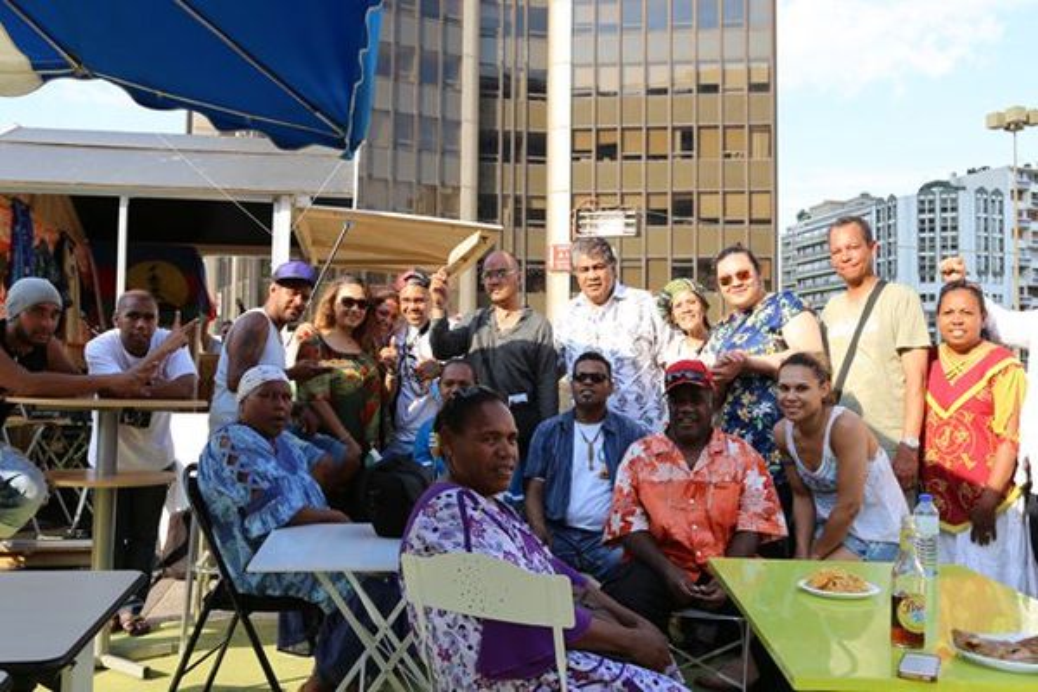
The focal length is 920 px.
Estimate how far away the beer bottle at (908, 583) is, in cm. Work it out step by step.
Edge pixels: (908, 517), (908, 649)
Real span: about 31.5 cm
Apparent span = 649 - 517 = 132 px
Depth = focal length * real span / apparent span = 920 * 31.5 / 132 = 219.5 cm
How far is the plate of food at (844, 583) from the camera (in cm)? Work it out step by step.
Edge pixels: (797, 585), (877, 585)
Real span: about 23.3 cm
Apparent span = 877 - 797 = 80 px
Depth = focal length * real span / apparent span = 920 * 23.3 / 80 = 267.9 cm
